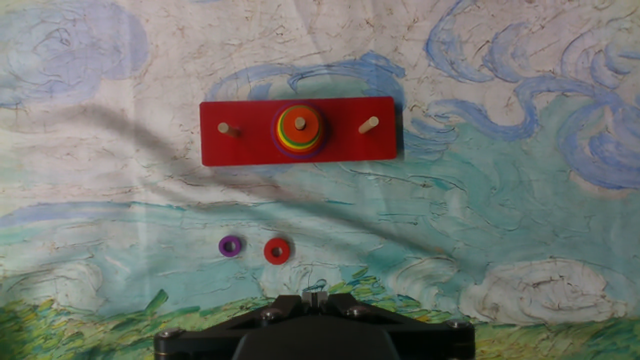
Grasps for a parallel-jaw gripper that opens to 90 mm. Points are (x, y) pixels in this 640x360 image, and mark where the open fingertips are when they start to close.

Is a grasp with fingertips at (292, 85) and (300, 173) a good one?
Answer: Yes

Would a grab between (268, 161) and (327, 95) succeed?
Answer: Yes

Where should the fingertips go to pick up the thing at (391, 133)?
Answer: [[296, 84], [301, 174]]

